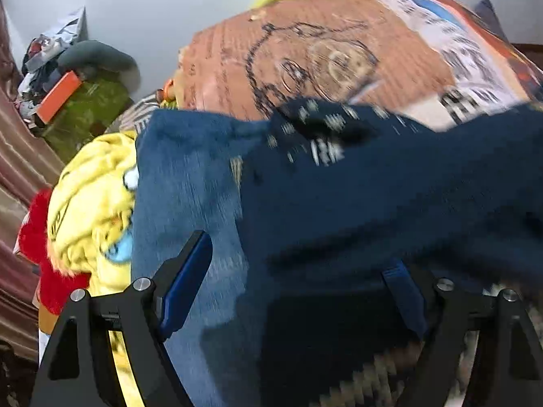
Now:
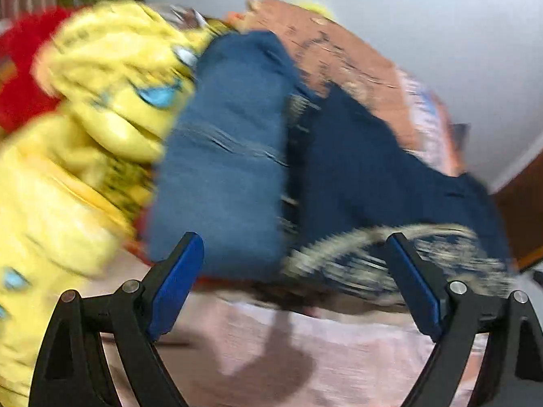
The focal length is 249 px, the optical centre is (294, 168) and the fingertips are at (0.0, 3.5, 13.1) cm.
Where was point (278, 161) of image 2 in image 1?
[239, 262]
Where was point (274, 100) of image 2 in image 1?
[206, 188]
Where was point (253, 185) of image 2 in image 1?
[222, 321]
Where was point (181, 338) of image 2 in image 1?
out of view
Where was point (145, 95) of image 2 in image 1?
[112, 256]
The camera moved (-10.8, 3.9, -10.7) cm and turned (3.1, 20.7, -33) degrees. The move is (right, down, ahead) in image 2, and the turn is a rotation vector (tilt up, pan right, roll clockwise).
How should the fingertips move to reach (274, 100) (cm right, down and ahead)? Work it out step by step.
Match in image 1: (206, 188)
Lens distortion: small
Without the rotation = (206, 188) rotated by (-3.1, -20.7, 33) degrees = (90, 115)
Shift in x = 90 - 274 = -184 px
Pixels from centre = 90 - 294 = -204 px
Depth = (focal length * move right - pixels from centre * move ahead) / shift = (249 * (-10.8) - (-204) * (-10.7)) / (-184) = (-2689.2 - 2182.8) / (-184) = -4872 / (-184) = 26.5 cm
Right of the camera = (x - centre x) * depth / focal length = (274 - 294) * 26.5 / 249 = -2.1 cm
Down from the camera = (y - centre y) * depth / focal length = (100 - 168) * 26.5 / 249 = -7.2 cm
From the fingertips = (right, down, depth) - fingertips = (-2.1, -7.2, 26.5) - (0.0, 3.5, 13.1) = (-2.1, -10.7, 13.4) cm
Between the fingers? no
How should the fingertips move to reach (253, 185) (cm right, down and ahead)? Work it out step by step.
Match in image 1: (222, 321)
Lens distortion: too large to triangulate
Estimated depth: about 20.0 cm
Right of the camera = (x - centre x) * depth / focal length = (253 - 294) * 20.0 / 249 = -3.3 cm
Down from the camera = (y - centre y) * depth / focal length = (185 - 168) * 20.0 / 249 = 1.4 cm
From the fingertips = (right, down, depth) - fingertips = (-3.3, 1.4, 20.0) - (0.0, 3.5, 13.1) = (-3.3, -2.1, 6.9) cm
Between the fingers? no
